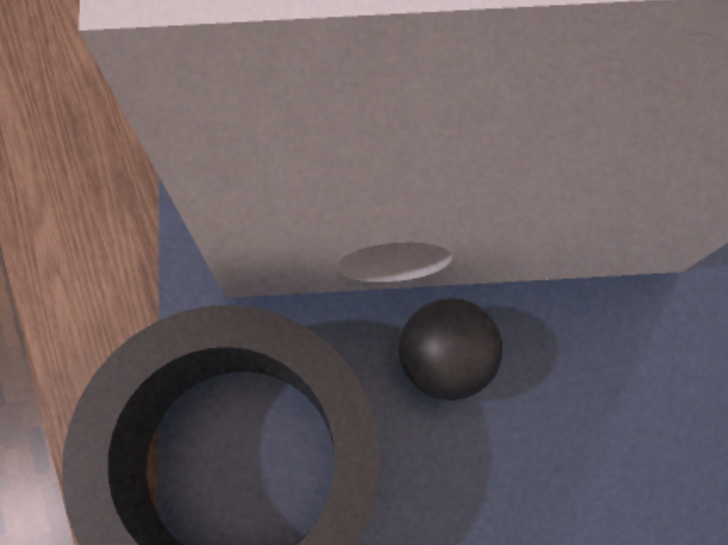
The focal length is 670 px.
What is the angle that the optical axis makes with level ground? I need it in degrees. 71
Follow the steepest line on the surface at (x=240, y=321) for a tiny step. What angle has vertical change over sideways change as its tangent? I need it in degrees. 0
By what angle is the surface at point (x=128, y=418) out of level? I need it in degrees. 89
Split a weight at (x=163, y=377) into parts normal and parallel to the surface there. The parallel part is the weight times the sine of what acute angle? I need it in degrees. 90
